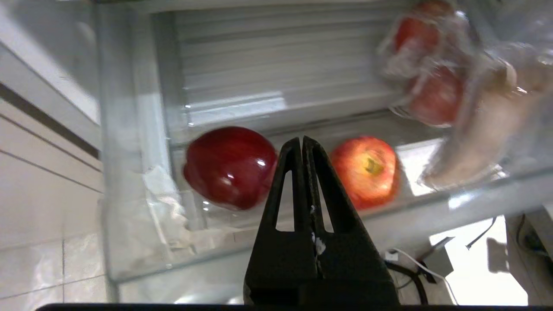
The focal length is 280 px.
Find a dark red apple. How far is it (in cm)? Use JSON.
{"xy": [228, 166], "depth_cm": 24.4}
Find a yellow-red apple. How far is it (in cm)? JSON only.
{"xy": [367, 169], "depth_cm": 25.9}
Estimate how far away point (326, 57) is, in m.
0.37
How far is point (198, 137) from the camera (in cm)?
26.1
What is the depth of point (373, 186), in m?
0.26
